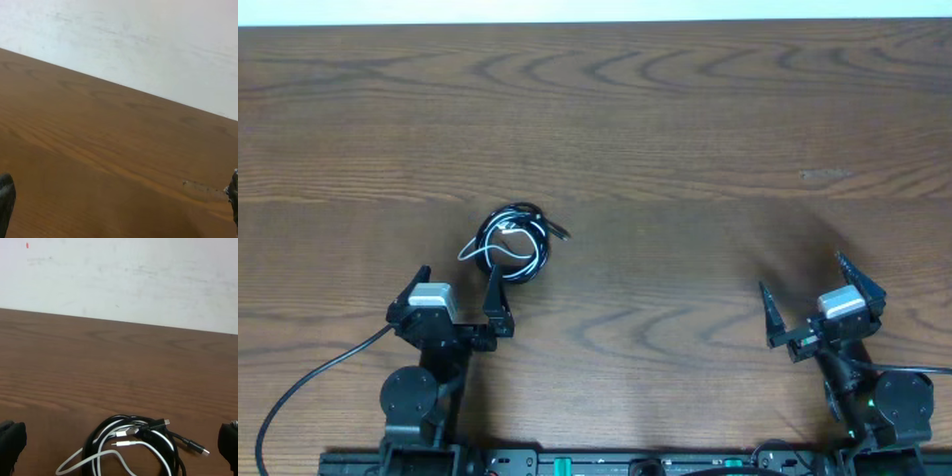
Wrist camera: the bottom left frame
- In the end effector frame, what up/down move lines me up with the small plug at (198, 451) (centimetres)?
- The small plug at (198, 451) is 15.5 centimeters down.
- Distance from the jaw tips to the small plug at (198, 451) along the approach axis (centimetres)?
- I'd say 12.1 centimeters.
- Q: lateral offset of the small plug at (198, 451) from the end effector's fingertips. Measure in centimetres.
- 9.6 centimeters right, roughly.
